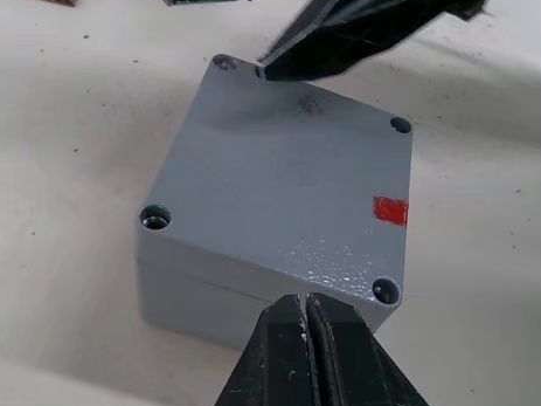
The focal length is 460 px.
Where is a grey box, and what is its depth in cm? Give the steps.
Position in the image: (278, 195)
Endpoints: (158, 179), (403, 257)
Span in pixels = √((403 - 158)² + (257 - 179)²) = 257 px
Actual span ≈ 6.9 cm
Depth = focal length · actual span / span in pixels = 460 · 6.9 / 257 = 12.4 cm
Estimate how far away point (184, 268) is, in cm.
12.3
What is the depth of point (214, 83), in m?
0.144
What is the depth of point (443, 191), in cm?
22.2
